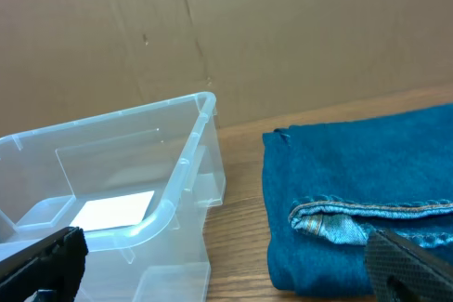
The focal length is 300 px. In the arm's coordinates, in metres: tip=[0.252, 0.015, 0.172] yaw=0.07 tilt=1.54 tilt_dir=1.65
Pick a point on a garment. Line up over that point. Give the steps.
Garment: pixel (414, 173)
Spot straight below the gripper: below the image
Offset right in the image ≈ 0.159 m
Offset up in the image ≈ 0.183 m
Image right, in the arm's axes = (cos(yaw), sin(yaw)) = (cos(0.07), sin(0.07)) = (0.998, 0.070)
Image up, in the arm's axes = (-sin(yaw), cos(yaw)) = (-0.070, 0.998)
Move = offset right × image right + offset up × image up = 0.159 × (0.998, 0.070) + 0.183 × (-0.070, 0.998) = (0.146, 0.194) m
Target = tip + move = (0.252, 0.015) + (0.146, 0.194) = (0.398, 0.209) m
Length of the move = √(0.146² + 0.194²) = 0.243 m
Lined up already (within 0.02 m)? 0.243 ≥ 0.02, so no
